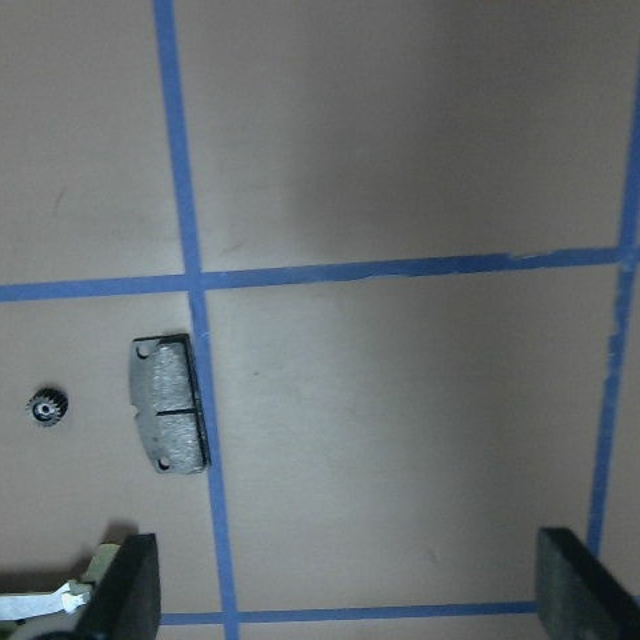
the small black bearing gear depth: 16.1 inches
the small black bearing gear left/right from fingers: Left by 7.0 inches
